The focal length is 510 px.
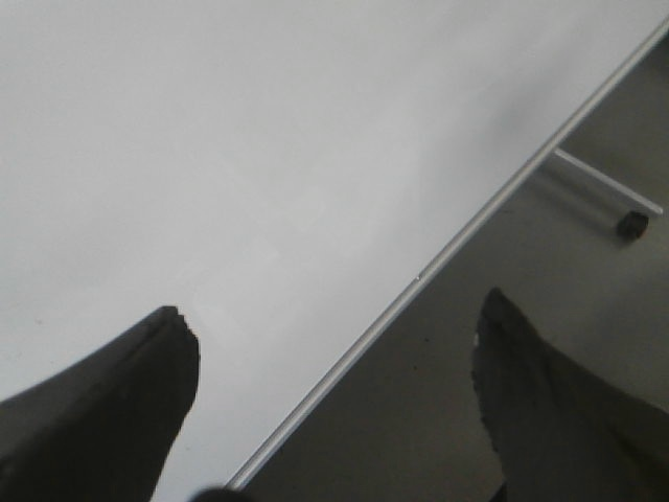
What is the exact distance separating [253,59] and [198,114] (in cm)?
5.3

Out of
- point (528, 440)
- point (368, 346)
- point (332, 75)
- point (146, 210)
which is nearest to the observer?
point (528, 440)

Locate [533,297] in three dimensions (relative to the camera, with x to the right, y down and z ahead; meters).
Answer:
(0.458, 0.161, 1.191)

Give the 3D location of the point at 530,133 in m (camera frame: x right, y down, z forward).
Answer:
(0.201, -0.097, 0.531)

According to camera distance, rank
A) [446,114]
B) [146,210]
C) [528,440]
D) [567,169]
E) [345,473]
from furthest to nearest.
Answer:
1. [567,169]
2. [345,473]
3. [446,114]
4. [146,210]
5. [528,440]

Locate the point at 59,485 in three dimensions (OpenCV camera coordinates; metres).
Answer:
(-0.038, 0.036, 0.072)

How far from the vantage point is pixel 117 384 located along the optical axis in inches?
3.32

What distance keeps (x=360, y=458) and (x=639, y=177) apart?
965 mm

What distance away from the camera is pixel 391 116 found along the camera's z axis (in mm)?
425

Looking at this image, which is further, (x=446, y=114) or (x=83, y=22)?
(x=446, y=114)

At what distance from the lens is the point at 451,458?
1065 millimetres

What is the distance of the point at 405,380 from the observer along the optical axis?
3.767 ft

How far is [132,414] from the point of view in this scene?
91mm

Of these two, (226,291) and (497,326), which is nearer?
(497,326)

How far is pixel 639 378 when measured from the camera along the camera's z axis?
1.08 meters

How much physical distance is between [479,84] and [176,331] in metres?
0.43

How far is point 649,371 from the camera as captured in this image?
1.08m

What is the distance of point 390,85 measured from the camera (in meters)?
0.41

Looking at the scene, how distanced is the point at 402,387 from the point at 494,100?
0.81m

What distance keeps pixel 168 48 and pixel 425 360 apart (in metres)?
0.99

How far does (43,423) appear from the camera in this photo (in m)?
0.07

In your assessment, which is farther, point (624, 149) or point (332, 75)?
point (624, 149)

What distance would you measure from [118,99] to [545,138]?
1.401 feet
